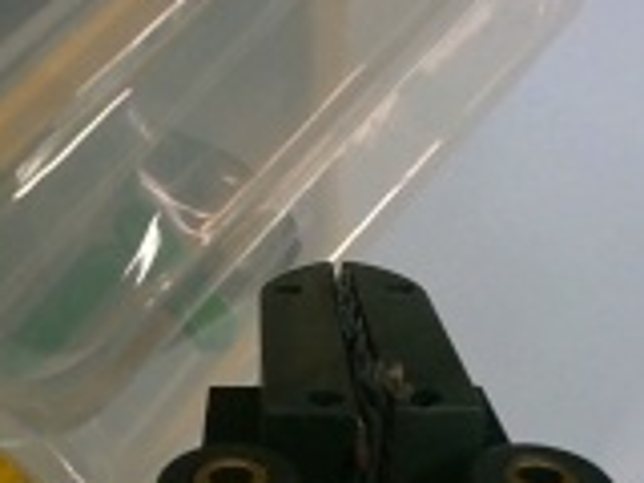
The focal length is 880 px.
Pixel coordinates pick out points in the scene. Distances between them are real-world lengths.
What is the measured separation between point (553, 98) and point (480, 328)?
0.397ft

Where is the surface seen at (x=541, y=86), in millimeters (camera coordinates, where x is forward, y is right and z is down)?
(416, 99, -70)

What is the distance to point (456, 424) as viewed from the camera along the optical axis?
0.267ft

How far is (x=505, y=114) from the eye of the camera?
0.409 meters

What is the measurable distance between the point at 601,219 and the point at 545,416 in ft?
0.308

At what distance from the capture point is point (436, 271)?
1.212ft

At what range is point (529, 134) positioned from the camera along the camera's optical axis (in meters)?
0.404

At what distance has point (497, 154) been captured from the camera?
399 mm

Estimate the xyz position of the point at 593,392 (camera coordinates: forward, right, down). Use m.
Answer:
(0.346, 0.105, 0.059)

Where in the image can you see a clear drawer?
(66,130)

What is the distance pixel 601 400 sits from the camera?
34.4 centimetres

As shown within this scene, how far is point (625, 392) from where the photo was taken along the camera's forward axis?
0.346 metres

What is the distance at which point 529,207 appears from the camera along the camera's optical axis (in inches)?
15.19
